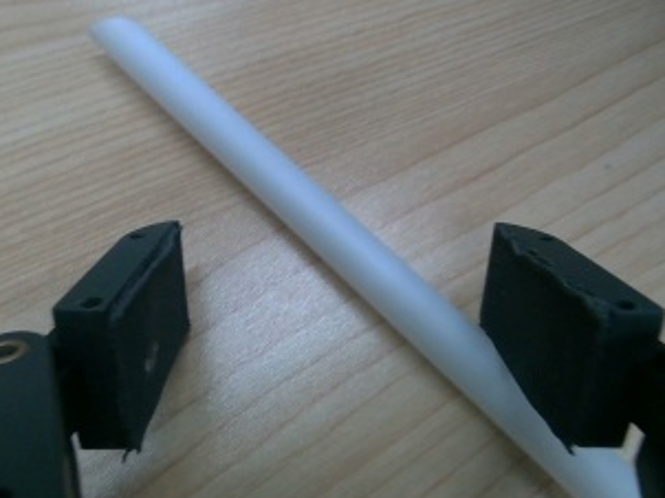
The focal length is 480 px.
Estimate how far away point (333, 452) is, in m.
0.099
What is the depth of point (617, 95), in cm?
13.8
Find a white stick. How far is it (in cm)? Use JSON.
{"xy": [593, 472], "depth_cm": 8.0}
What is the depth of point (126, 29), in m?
0.125
